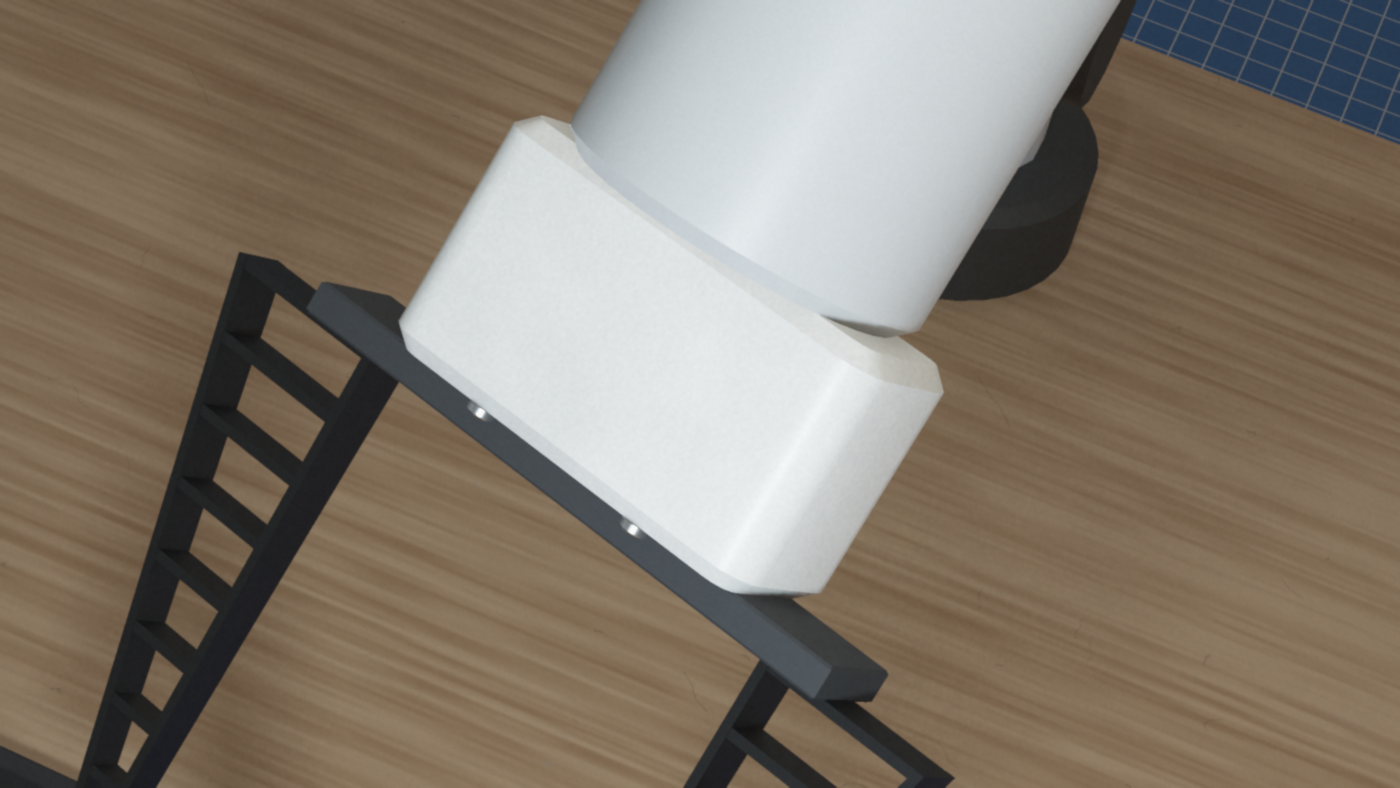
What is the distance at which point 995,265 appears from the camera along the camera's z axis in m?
1.027

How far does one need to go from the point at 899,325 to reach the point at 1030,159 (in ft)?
1.492

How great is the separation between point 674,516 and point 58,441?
397 millimetres

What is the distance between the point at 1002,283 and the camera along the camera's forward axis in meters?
1.034

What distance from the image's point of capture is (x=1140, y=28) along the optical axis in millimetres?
2540

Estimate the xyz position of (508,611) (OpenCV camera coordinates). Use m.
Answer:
(-0.047, 0.053, 0.933)

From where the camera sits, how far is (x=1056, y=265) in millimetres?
1048

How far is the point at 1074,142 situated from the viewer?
1.041 m

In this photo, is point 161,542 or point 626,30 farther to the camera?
point 161,542

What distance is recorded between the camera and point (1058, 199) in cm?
102.5

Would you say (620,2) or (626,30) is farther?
(620,2)

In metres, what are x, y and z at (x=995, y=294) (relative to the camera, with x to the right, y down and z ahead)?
(0.080, -0.027, 1.036)

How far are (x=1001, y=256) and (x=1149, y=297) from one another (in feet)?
0.177

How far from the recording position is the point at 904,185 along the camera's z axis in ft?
1.864

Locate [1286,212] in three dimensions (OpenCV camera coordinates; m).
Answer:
(0.168, -0.052, 1.091)

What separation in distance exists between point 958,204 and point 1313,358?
491 millimetres

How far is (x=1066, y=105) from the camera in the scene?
105.1cm

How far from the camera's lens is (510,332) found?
0.597 metres

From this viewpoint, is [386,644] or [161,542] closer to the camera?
[161,542]

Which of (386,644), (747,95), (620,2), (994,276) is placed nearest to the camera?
(747,95)

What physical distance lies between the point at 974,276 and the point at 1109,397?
4.9 cm

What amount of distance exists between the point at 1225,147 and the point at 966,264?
0.121m

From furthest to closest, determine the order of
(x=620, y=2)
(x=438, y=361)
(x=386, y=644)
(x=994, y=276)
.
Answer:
(x=620, y=2), (x=994, y=276), (x=386, y=644), (x=438, y=361)
